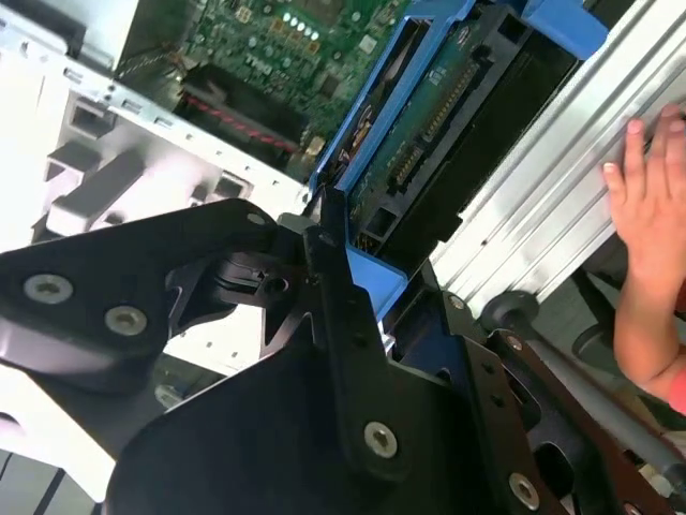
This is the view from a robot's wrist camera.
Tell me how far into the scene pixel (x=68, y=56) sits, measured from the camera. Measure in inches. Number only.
10.4
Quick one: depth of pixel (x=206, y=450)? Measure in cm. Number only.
6.1
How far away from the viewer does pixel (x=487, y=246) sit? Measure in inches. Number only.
21.7
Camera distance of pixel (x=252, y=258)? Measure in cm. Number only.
10.8
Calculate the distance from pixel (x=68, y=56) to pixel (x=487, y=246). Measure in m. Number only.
0.476
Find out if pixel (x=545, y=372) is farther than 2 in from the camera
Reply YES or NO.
YES
